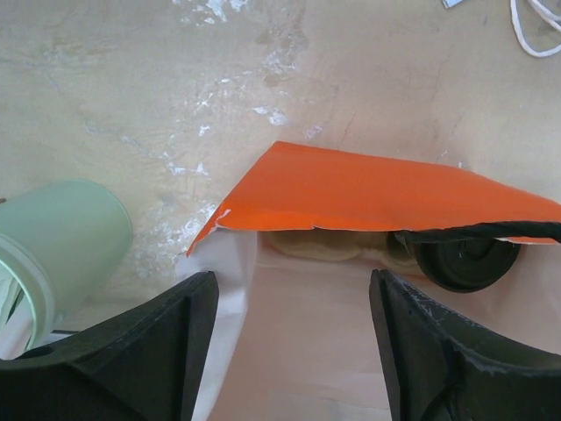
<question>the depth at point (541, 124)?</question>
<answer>36.1 centimeters</answer>
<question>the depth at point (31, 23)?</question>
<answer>35.8 centimeters</answer>
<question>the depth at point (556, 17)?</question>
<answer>32.7 centimeters</answer>
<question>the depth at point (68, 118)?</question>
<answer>38.1 centimeters</answer>
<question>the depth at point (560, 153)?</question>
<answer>36.9 centimeters</answer>
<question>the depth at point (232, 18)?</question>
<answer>34.8 centimeters</answer>
